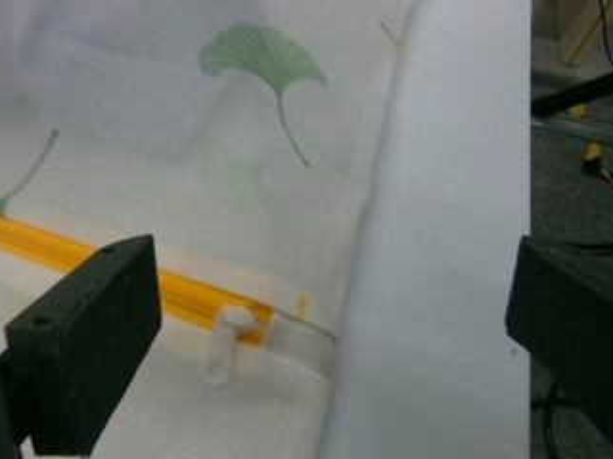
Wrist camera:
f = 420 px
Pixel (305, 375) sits 0.132 m from the camera.
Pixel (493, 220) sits 0.175 m from the camera.
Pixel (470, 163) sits 0.195 m from the camera.
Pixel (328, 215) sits 0.172 m from the camera.
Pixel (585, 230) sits 0.971 m from the camera.
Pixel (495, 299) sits 0.154 m from the camera.
